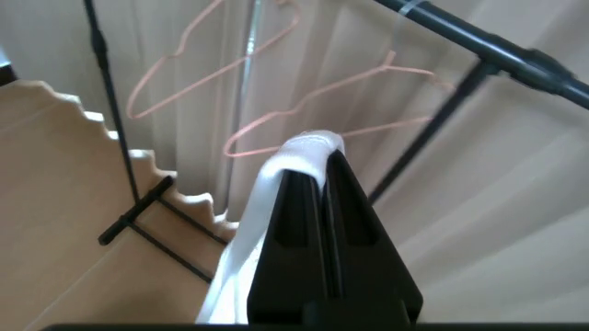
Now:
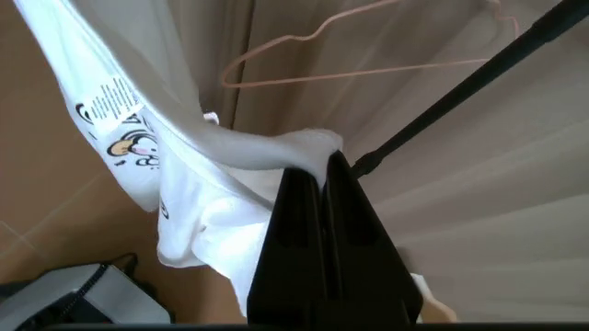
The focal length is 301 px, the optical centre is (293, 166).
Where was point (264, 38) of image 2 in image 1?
[254, 116]
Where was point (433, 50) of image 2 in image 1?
[396, 112]
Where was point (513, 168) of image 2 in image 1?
[487, 206]
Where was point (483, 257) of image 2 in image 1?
[486, 301]
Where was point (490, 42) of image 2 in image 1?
[439, 102]
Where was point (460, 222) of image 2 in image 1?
[455, 265]
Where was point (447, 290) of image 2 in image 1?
out of view
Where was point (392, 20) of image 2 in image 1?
[360, 93]
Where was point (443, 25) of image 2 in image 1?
[400, 92]
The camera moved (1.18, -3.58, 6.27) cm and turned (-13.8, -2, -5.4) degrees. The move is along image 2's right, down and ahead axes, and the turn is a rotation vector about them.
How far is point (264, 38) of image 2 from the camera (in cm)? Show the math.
In image 1: (254, 116)
Lens distortion: small
With the camera's turn undone = (254, 116) rotated by (13.8, 2, 5.4) degrees = (271, 34)
Disparity in x = 271 - 264 = 7 px, too small to triangulate
Estimated depth ≈ 75.1 cm
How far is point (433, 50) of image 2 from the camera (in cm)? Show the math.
In image 1: (396, 112)
Lens distortion: small
With the camera's turn undone = (396, 112) rotated by (13.8, 2, 5.4) degrees = (425, 43)
Disparity in x = 425 - 433 = -8 px, too small to triangulate
Estimated depth ≈ 53.3 cm
